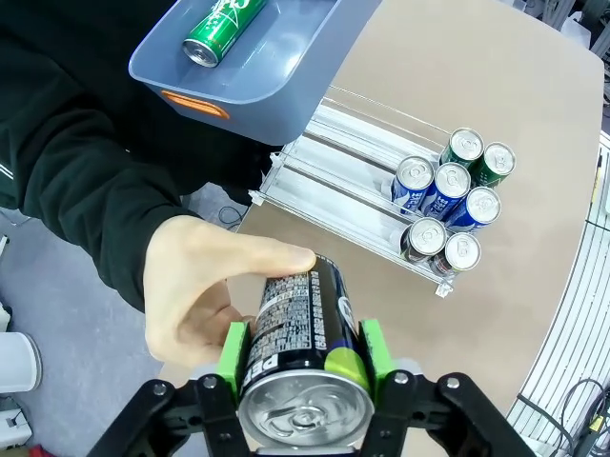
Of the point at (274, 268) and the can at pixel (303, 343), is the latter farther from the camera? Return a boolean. False
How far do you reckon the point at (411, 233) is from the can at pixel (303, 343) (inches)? Best guess: 14.2 inches.
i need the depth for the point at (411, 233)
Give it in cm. The depth is 44.8 centimeters.
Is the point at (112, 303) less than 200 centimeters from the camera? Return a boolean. True
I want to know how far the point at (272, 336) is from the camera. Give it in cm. I'd estimate 12.7 centimeters.
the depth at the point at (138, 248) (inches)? It's about 8.6 inches away.
